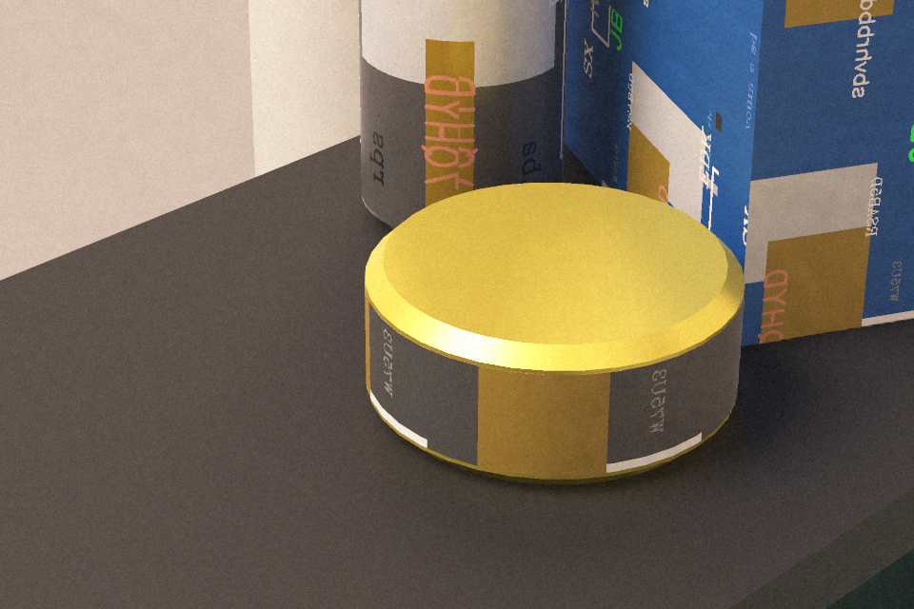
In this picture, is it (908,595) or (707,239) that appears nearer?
(707,239)

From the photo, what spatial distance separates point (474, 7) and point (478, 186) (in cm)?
4.9

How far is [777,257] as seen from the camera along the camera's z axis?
0.57m

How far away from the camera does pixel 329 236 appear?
62.5cm

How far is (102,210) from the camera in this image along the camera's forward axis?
341.7 centimetres

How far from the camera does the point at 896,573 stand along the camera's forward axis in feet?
2.85

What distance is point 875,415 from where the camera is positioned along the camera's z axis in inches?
21.63

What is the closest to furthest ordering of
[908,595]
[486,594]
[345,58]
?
[486,594]
[345,58]
[908,595]

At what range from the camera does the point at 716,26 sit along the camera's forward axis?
1.834 feet

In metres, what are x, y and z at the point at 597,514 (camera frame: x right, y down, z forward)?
(0.030, 0.045, 0.514)

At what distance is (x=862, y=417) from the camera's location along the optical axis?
21.60 inches

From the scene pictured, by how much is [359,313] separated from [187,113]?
10.347ft

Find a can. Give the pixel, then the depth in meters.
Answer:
(553, 332), 0.511 meters

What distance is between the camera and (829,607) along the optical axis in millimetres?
900

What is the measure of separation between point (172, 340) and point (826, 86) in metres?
0.17

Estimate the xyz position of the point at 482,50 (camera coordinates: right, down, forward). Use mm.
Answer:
(6, -62, 590)

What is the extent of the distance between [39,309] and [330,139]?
246mm

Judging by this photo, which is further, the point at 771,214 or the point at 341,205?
the point at 341,205
